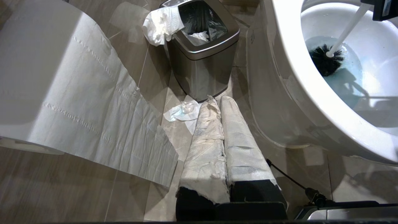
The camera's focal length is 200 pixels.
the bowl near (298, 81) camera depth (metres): 0.358
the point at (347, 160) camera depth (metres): 0.770
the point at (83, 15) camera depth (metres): 0.157
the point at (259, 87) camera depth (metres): 0.708
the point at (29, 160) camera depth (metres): 0.226
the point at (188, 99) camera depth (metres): 0.813
